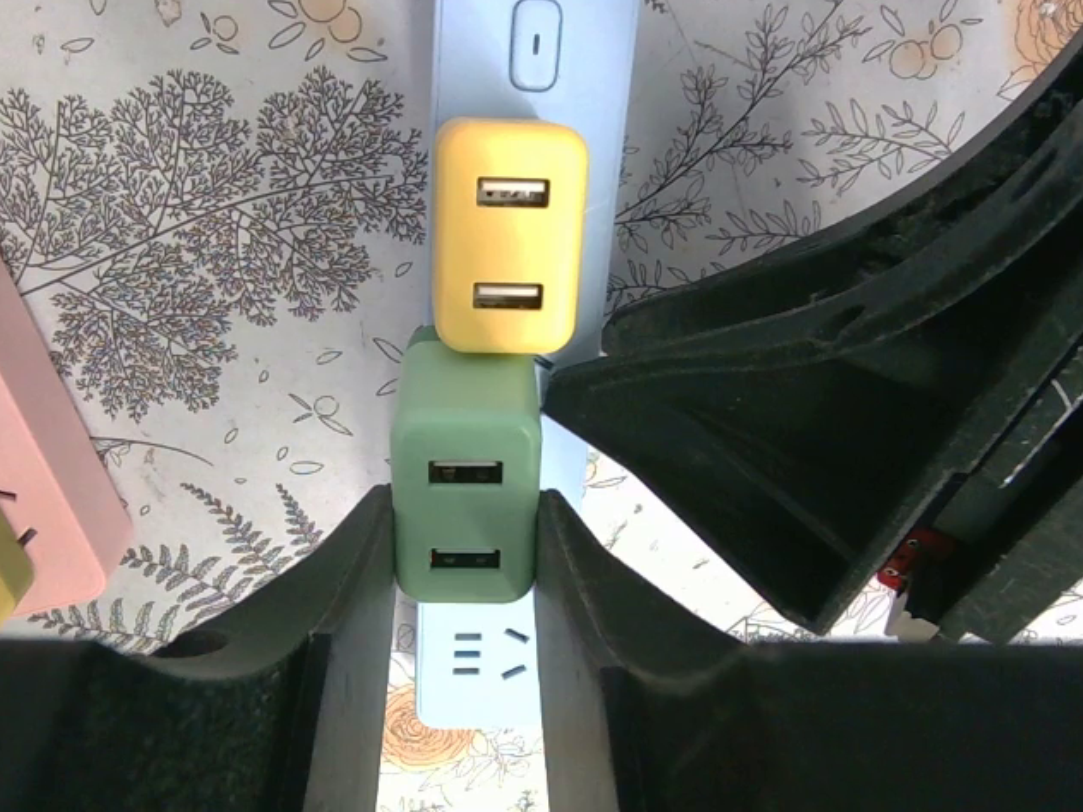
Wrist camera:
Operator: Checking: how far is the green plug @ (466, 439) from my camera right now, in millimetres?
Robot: 121 millimetres
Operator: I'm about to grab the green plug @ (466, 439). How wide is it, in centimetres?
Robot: 2.5 centimetres
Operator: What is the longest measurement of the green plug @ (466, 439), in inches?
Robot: 1.8 inches
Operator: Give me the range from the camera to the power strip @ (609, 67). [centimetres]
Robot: 16.0 centimetres
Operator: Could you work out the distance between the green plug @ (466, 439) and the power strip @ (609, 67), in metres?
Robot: 0.093 metres
